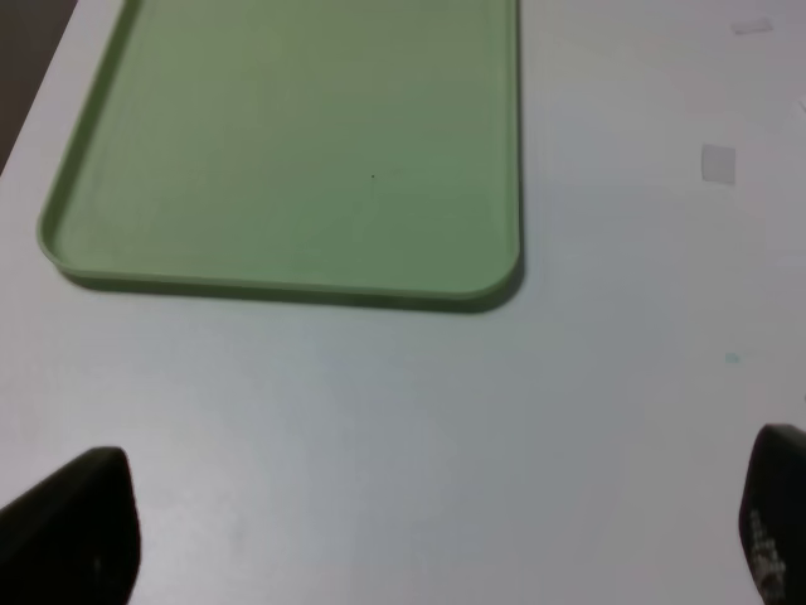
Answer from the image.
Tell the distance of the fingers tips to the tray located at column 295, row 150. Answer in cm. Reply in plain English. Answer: The tray located at column 295, row 150 sits 34.7 cm from the gripper's fingertips.
